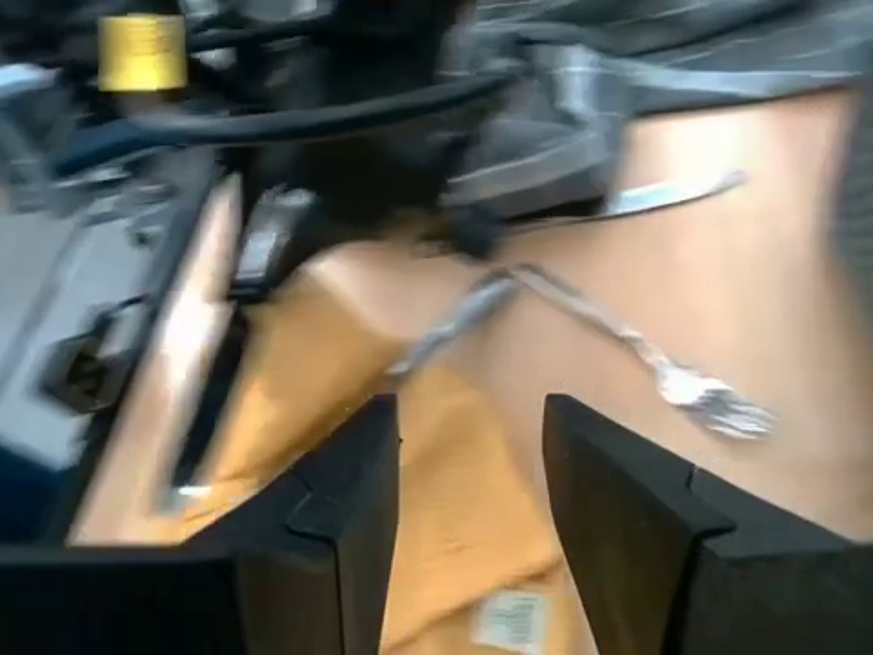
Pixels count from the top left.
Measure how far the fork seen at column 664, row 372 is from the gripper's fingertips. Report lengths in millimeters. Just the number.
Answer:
240
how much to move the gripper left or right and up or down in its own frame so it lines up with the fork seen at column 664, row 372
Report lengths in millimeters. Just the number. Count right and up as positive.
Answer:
[122, -79]
